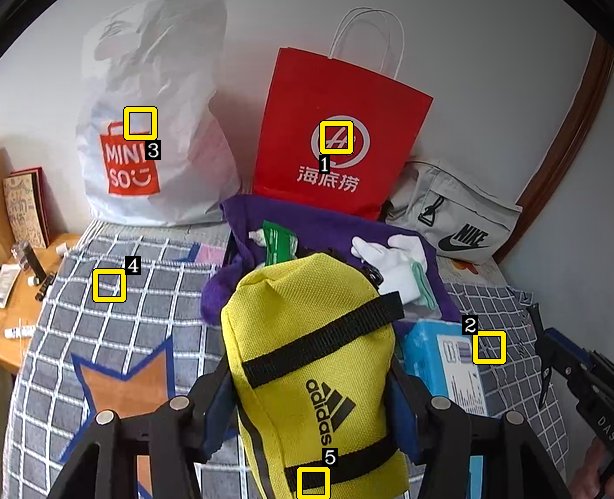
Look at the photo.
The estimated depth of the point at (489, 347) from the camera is 369 millimeters.
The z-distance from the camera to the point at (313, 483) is 69 millimeters.
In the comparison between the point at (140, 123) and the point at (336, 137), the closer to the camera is the point at (140, 123).
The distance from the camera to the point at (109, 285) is 276 millimeters.
